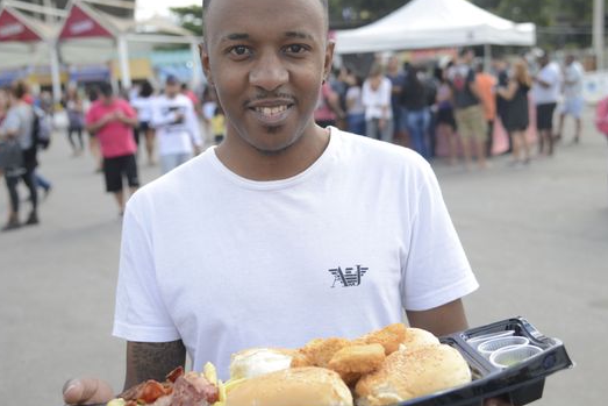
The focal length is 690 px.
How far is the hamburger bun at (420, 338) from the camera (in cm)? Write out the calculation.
Endpoints: (400, 345), (439, 339)
Actual span ≈ 7.8 cm
Span in pixels = √((439 − 400)² + (345 − 339)²) = 39 px
Distance from the camera = focal length × actual span ÷ span in pixels = 690 × 7.8 ÷ 39 = 138.0 cm
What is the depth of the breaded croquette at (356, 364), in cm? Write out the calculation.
Endpoints: (335, 372), (382, 345)
Actual span ≈ 9.9 cm
Span in pixels = √((382 − 335)² + (372 − 345)²) = 54 px
Distance from the camera = focal length × actual span ÷ span in pixels = 690 × 9.9 ÷ 54 = 126.5 cm
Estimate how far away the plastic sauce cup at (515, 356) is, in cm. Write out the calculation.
Endpoints: (490, 362), (539, 347)
Actual span ≈ 9.6 cm
Span in pixels = √((539 − 490)² + (362 − 347)²) = 51 px
Distance from the camera = focal length × actual span ÷ span in pixels = 690 × 9.6 ÷ 51 = 129.9 cm
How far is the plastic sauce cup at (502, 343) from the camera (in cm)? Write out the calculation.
Endpoints: (476, 350), (524, 337)
Actual span ≈ 9.7 cm
Span in pixels = √((524 − 476)² + (350 − 337)²) = 50 px
Distance from the camera = focal length × actual span ÷ span in pixels = 690 × 9.7 ÷ 50 = 133.9 cm
